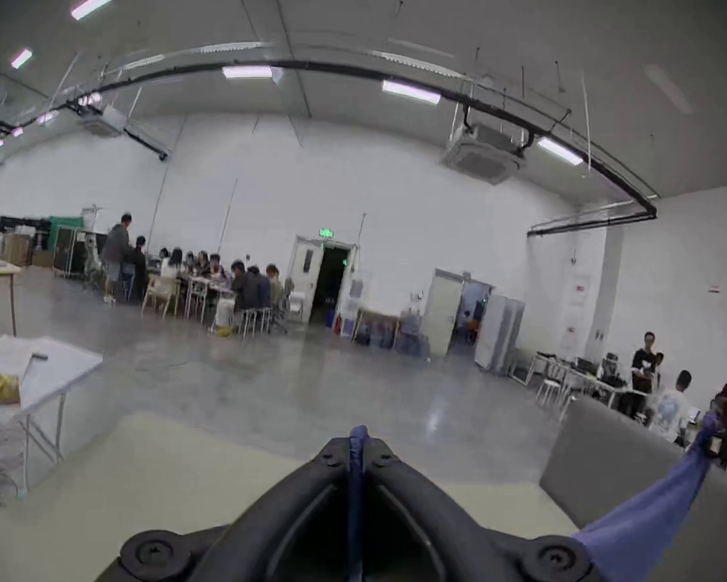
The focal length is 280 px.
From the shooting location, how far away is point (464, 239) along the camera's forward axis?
7.162 m

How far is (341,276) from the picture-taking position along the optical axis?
24.275 ft

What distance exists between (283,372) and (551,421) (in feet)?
13.444

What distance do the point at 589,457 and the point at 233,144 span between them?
885.0cm

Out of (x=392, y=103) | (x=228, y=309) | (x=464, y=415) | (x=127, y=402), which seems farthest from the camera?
(x=392, y=103)

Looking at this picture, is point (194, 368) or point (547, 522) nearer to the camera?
point (547, 522)

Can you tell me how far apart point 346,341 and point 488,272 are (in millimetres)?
4212

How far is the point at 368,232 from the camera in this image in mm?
7046

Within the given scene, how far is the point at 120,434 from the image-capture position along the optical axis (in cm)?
74.1

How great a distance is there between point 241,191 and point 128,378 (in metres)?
6.020

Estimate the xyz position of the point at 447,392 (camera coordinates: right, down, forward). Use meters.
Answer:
(1.371, 1.613, 4.254)

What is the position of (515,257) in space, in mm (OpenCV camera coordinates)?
(4223, -1016, 7219)

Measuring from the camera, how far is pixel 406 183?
704.7 centimetres

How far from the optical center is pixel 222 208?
6779 millimetres

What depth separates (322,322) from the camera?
750.0cm

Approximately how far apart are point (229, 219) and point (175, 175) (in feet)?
7.765

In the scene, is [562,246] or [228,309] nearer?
[228,309]

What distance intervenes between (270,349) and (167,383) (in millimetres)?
2123

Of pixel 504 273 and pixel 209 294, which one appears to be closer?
pixel 209 294

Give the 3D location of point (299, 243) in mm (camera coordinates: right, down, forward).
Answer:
(-1614, -1211, 7025)

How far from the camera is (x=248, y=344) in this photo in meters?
4.147

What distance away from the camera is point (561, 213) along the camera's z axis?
23.672 feet

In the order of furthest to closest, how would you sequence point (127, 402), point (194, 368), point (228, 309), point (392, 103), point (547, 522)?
point (392, 103)
point (228, 309)
point (194, 368)
point (127, 402)
point (547, 522)
